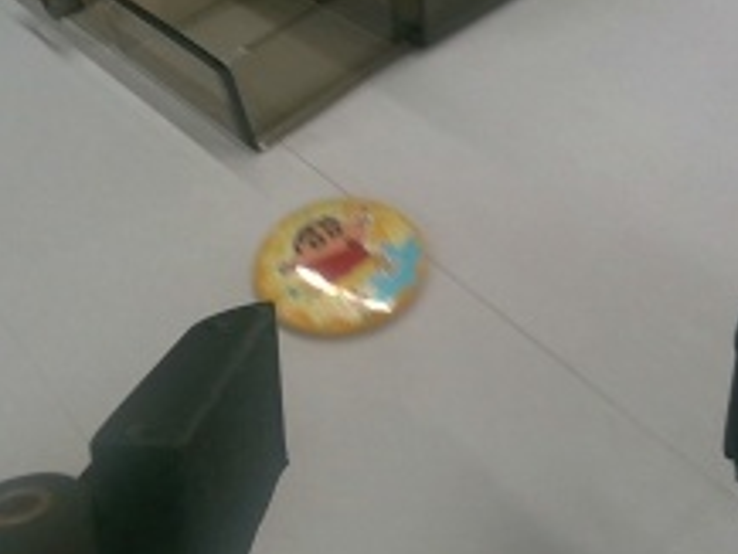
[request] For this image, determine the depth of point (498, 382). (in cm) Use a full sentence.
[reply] The z-distance from the camera to point (498, 382) is 16.8 centimeters.
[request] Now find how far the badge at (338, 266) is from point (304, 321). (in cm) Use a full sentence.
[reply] The direct distance between point (304, 321) and the badge at (338, 266) works out to 1.7 centimeters.
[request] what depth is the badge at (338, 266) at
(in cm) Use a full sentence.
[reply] In this image, the depth of the badge at (338, 266) is roughly 18.8 centimeters.
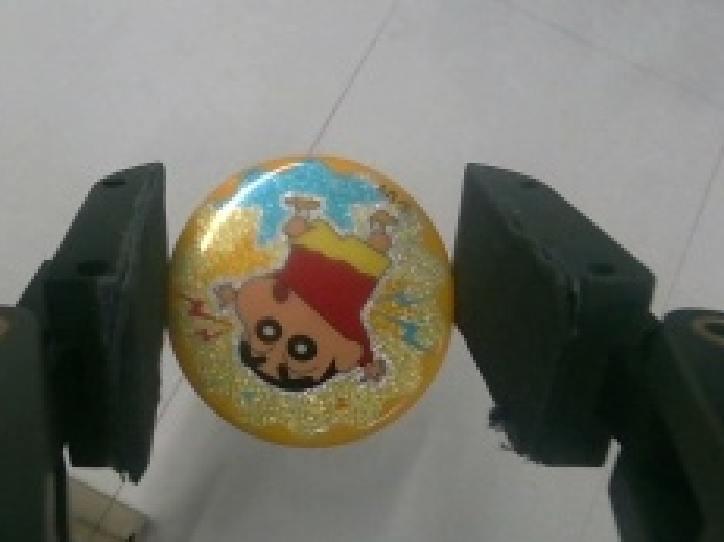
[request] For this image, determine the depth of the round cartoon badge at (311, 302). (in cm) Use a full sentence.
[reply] The z-distance from the camera to the round cartoon badge at (311, 302) is 9.1 centimeters.
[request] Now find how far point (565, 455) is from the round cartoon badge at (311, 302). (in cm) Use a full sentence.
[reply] The direct distance between the round cartoon badge at (311, 302) and point (565, 455) works out to 3.6 centimeters.
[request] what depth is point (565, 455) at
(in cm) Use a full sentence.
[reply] In this image, the depth of point (565, 455) is roughly 8.2 centimeters.
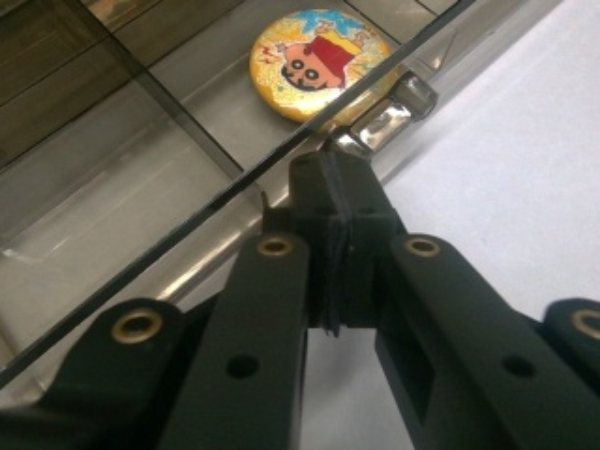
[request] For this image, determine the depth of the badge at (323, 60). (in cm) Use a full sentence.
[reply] The z-distance from the camera to the badge at (323, 60) is 12.6 centimeters.
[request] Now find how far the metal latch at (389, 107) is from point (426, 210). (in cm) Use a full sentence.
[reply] The direct distance between point (426, 210) and the metal latch at (389, 107) works out to 3.1 centimeters.
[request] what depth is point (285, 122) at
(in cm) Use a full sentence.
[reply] In this image, the depth of point (285, 122) is roughly 12.5 centimeters.
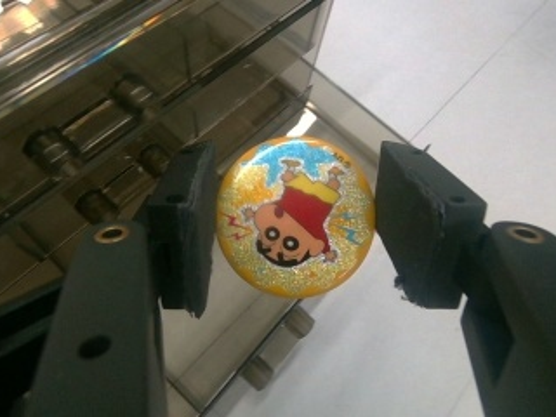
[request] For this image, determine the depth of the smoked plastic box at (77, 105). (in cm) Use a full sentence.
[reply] The z-distance from the camera to the smoked plastic box at (77, 105) is 9.2 centimeters.
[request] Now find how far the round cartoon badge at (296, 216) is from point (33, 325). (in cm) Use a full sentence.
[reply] The direct distance between point (33, 325) and the round cartoon badge at (296, 216) works out to 5.7 centimeters.
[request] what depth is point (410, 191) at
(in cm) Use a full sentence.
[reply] In this image, the depth of point (410, 191) is roughly 8.4 centimeters.
